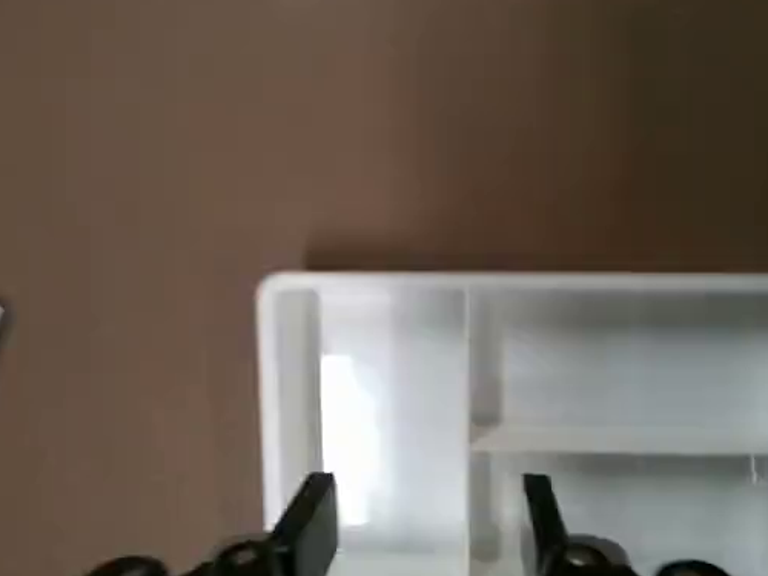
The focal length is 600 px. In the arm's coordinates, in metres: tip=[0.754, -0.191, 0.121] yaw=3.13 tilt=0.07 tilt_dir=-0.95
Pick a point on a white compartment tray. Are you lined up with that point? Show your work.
White compartment tray: at (644, 377)
Going straight down, the gripper lands at: (459, 402)
Gap right in the picture ≈ 0.083 m
Gap up in the picture ≈ 0.012 m
Picture right, in the arm's axes = (cos(yaw), sin(yaw)) = (cos(3.13), sin(3.13)) = (-1.000, 0.012)
Picture up, in the arm's axes = (-sin(yaw), cos(yaw)) = (-0.012, -1.000)
Move = gap right × picture right + gap up × picture up = 0.083 × (-1.000, 0.012) + 0.012 × (-0.012, -1.000) = (-0.083, -0.011) m
New position = tip + move = (0.754, -0.191) + (-0.083, -0.011) = (0.671, -0.202) m
Distance to move = √((-0.083)² + (-0.011)²) = 0.084 m
Lined up (within 0.02 m)? 0.084 ≥ 0.02, so no
